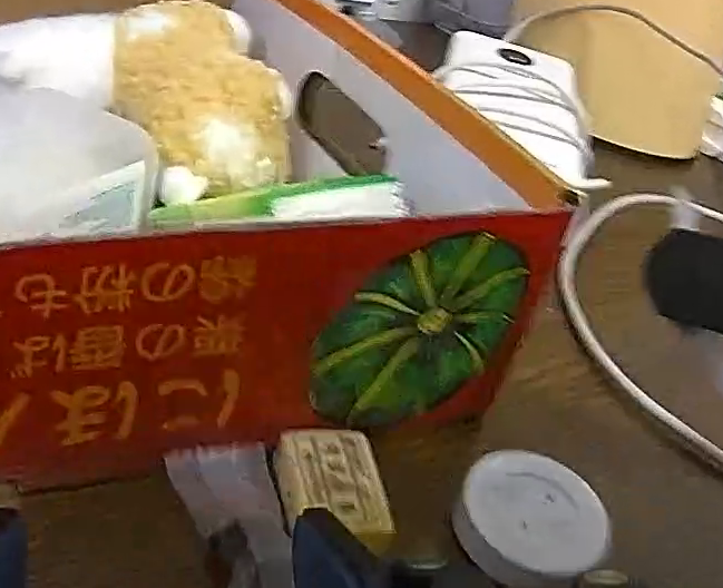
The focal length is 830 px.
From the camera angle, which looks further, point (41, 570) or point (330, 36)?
point (330, 36)

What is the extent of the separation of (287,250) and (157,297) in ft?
0.088

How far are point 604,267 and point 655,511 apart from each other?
133 mm

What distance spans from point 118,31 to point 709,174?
363 millimetres

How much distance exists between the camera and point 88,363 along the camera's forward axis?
0.156m

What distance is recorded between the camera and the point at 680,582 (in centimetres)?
20.4

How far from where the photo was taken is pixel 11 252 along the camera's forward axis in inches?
5.19

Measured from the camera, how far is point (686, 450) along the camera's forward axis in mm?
252

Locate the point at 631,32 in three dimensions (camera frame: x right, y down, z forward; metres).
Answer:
(0.155, -0.142, 0.431)

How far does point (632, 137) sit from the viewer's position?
0.460m

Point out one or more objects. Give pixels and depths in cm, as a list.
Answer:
- grey disc (535, 517): 19.8 cm
- wrapper (243, 521): 17.6 cm
- tan block (333, 480): 18.7 cm

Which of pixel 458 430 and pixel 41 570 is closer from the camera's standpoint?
pixel 41 570

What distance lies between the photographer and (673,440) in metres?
0.253

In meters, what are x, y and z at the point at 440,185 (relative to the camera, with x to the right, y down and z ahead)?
(0.024, -0.032, 0.244)

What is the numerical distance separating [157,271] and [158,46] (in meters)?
0.161

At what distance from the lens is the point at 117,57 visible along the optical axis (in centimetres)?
28.6

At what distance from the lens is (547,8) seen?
456mm

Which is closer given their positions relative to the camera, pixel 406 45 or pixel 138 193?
pixel 138 193
